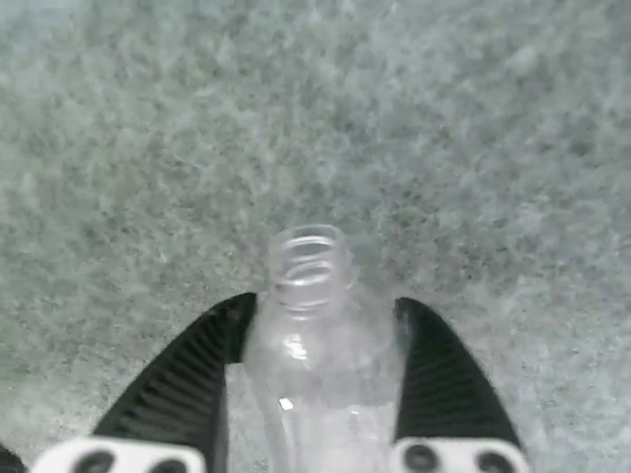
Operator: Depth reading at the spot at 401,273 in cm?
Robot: 12.4 centimeters.
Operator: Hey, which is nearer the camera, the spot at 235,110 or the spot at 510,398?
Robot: The spot at 235,110.
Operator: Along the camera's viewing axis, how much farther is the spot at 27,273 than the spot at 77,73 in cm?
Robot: 2.5 centimeters.
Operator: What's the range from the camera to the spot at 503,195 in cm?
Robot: 11.2 centimeters.
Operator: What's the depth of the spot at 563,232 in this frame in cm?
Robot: 11.5 centimeters.
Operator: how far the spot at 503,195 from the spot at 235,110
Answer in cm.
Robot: 6.9 centimeters.
